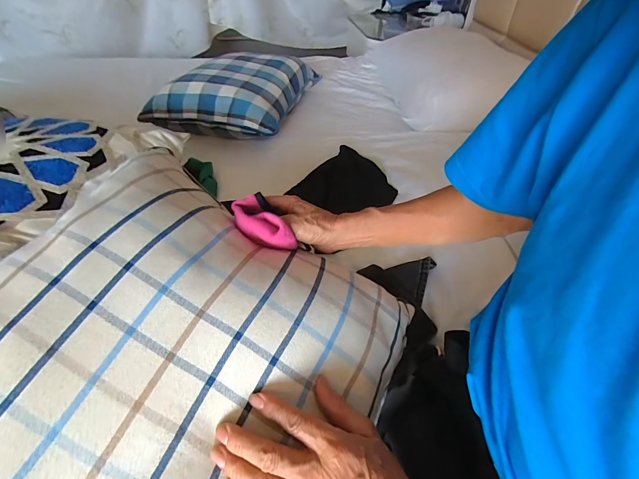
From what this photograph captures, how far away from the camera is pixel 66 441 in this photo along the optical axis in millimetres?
233

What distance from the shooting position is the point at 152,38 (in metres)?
1.391

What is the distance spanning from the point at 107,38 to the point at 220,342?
1.597 m

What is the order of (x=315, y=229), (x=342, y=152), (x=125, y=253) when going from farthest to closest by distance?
(x=342, y=152)
(x=315, y=229)
(x=125, y=253)

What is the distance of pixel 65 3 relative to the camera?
1142mm

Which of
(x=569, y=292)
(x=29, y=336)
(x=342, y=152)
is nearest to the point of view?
(x=569, y=292)

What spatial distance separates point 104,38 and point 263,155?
3.582 ft

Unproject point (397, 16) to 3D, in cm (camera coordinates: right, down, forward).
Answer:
(41.1, -117.4, 166.9)

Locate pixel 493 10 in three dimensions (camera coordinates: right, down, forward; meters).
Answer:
(0.626, -0.825, 1.145)

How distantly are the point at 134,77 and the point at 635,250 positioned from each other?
4.261 feet

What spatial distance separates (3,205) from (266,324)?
1.210 ft

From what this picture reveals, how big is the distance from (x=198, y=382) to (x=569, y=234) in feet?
0.971

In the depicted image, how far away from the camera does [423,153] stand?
2.600 feet

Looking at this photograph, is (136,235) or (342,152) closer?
(136,235)

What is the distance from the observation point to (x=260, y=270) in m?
0.340

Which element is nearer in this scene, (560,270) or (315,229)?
(560,270)

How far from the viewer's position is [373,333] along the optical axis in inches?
14.01

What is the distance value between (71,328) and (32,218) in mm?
231

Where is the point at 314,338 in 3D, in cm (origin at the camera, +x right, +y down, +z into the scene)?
(-0.5, 10.0, 32.0)

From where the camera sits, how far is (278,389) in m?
0.292

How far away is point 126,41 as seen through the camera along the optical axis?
1362 mm

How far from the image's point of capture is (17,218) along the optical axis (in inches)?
15.40

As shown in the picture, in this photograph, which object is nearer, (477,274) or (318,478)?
(318,478)
